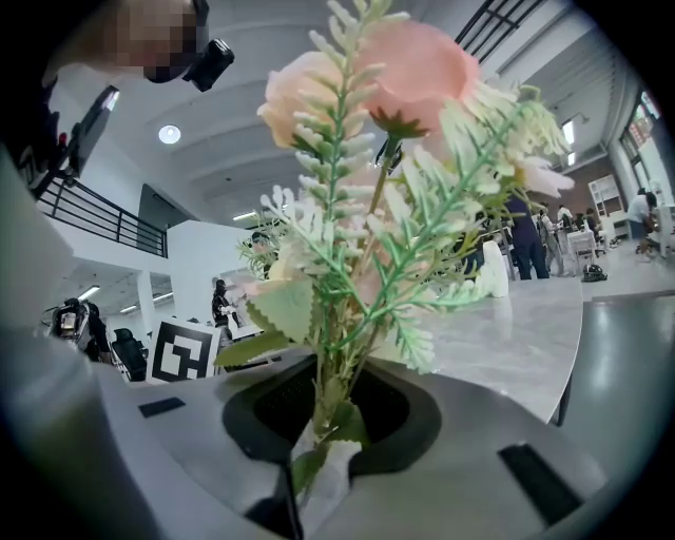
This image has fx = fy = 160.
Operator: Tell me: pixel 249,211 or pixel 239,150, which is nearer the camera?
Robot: Pretty sure it's pixel 239,150.
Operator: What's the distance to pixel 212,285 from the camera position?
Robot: Pixel 212,285 sits about 3.08 m away.
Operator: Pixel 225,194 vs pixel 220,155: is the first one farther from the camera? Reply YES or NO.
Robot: YES
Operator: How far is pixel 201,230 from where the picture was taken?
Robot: It's roughly 3.21 m from the lens.
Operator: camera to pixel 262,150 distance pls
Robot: Roughly 4.38 m from the viewpoint.
